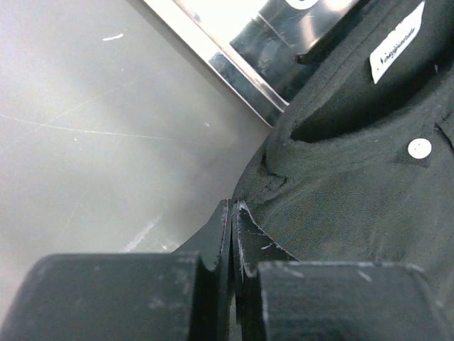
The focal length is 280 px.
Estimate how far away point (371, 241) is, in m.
0.170
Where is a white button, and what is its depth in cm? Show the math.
Pixel: (420, 147)
Edge pixels: (419, 138), (419, 158)
Size in pixels = 158 − 138 = 20 px
Real size ≈ 1.2 cm
Depth = focal length × real size ÷ size in pixels = 280 × 1.2 ÷ 20 = 16.8 cm
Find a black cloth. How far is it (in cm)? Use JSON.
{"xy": [333, 185], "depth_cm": 16.4}
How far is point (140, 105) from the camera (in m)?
0.159
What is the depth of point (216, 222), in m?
0.109
